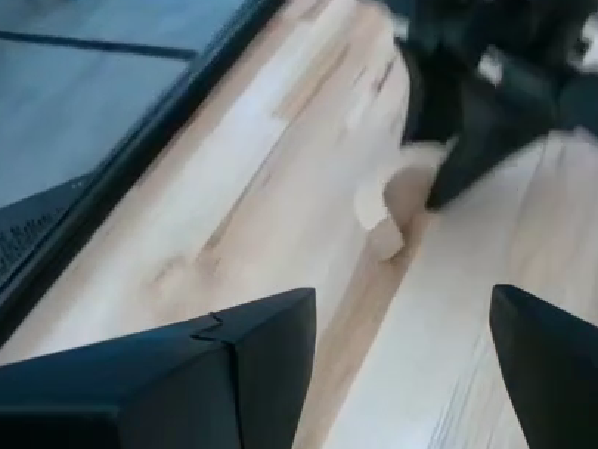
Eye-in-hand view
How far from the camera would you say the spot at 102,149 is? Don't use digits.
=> two thousand nineteen millimetres
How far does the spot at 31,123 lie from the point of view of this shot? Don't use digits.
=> two thousand three hundred fifty-three millimetres
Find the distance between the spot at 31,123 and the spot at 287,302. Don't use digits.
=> two thousand six hundred eight millimetres
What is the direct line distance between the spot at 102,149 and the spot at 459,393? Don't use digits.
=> two thousand thirty-eight millimetres
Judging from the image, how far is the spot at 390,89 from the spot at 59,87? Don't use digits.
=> two thousand five hundred ten millimetres
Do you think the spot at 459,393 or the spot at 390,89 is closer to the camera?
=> the spot at 459,393
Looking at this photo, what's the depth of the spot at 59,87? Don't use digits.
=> two thousand four hundred fifty-nine millimetres
